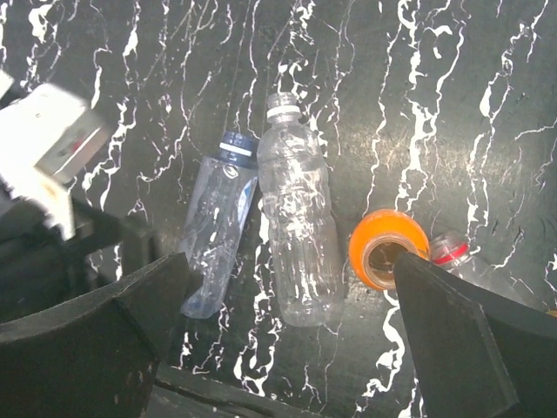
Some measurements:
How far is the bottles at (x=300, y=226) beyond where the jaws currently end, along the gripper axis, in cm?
12.4 centimetres.

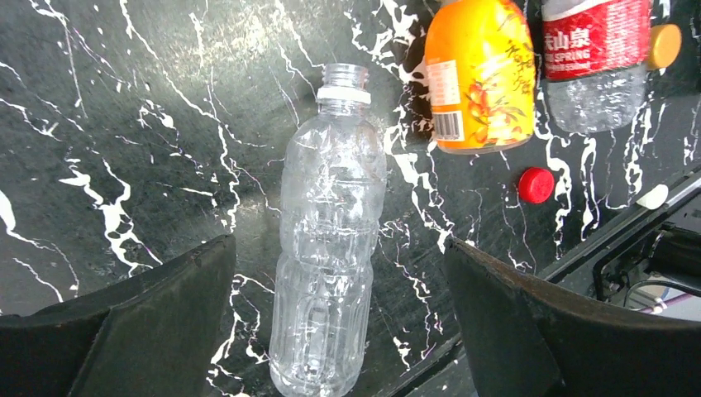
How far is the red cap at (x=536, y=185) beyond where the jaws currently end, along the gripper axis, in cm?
13.2 centimetres.

